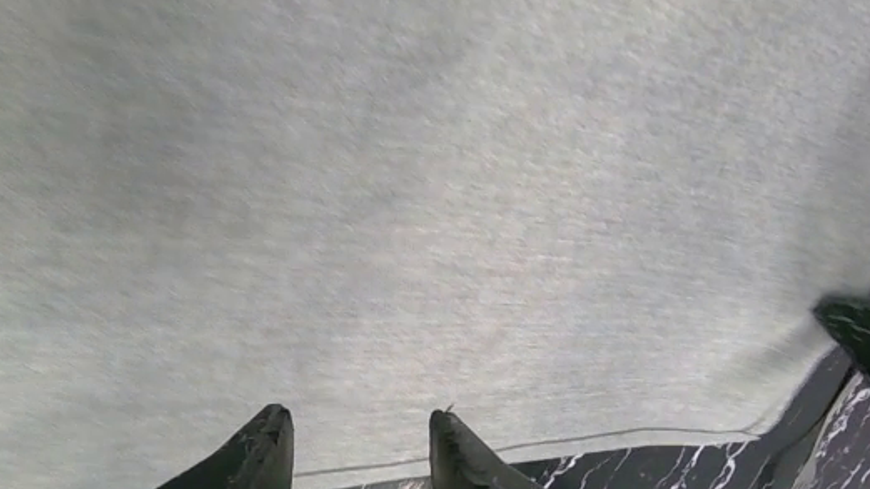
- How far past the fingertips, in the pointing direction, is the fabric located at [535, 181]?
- Roughly 117 mm.
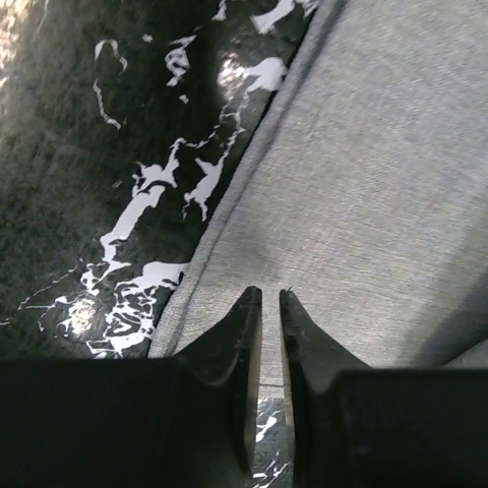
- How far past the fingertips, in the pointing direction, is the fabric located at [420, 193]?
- Roughly 38 mm.
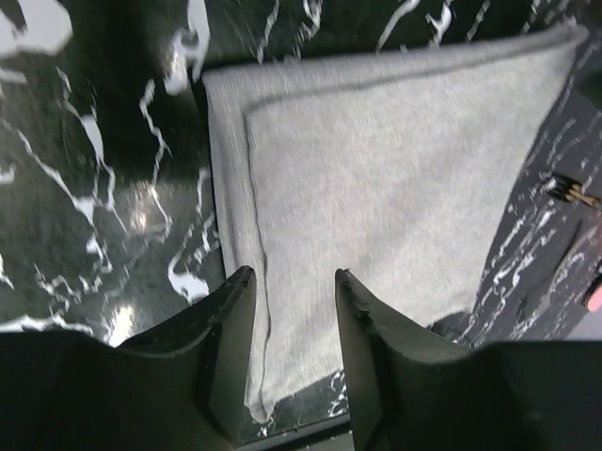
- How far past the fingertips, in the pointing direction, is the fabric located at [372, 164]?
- Roughly 86 mm.
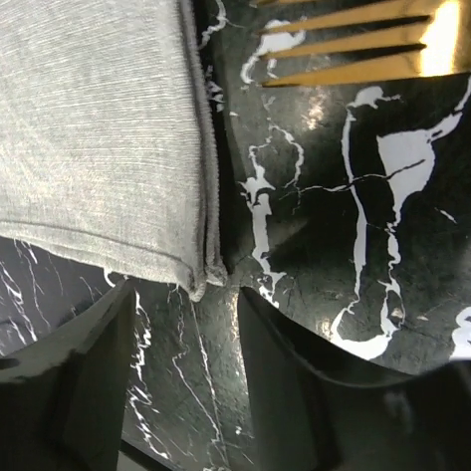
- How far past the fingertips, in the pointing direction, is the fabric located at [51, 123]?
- Roughly 80 mm.
